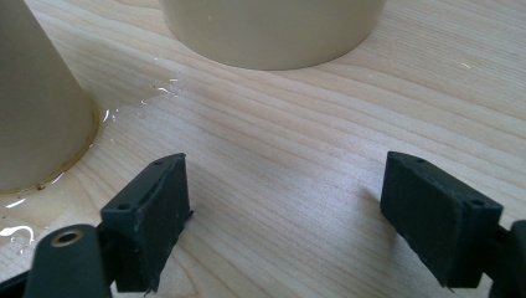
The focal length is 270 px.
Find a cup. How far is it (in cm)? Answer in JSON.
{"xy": [258, 34], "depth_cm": 12.1}
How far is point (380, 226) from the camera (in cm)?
10.1
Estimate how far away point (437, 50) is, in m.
0.148
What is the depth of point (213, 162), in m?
0.113
